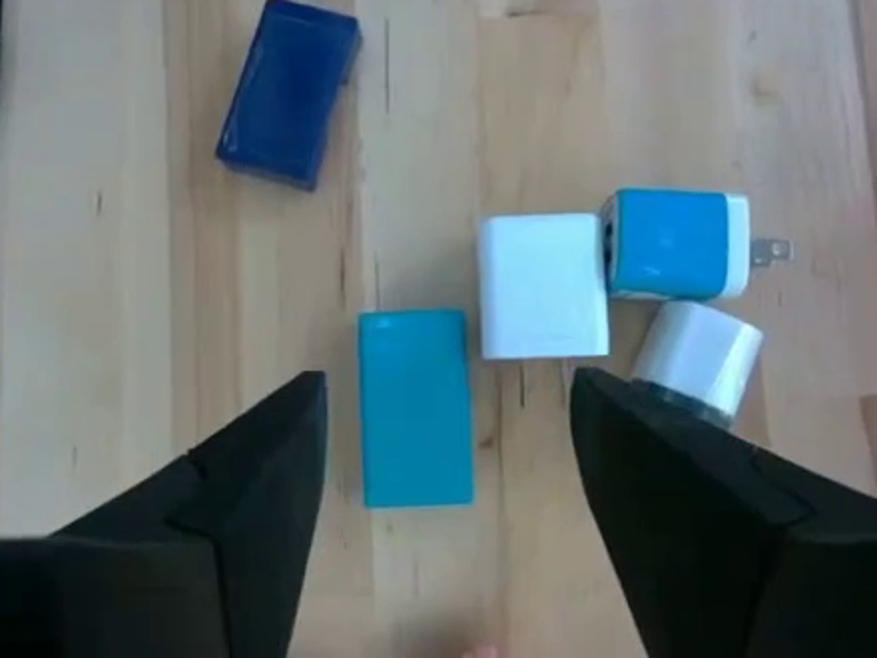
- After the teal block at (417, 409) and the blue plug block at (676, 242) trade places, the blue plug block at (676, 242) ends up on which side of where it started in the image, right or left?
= left
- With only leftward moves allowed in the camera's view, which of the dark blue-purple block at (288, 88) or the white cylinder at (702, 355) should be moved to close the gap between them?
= the white cylinder
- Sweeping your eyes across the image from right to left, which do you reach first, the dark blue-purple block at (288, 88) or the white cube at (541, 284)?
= the white cube
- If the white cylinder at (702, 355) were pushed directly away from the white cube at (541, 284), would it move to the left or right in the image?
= right
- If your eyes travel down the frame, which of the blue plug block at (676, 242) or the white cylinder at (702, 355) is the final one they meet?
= the white cylinder
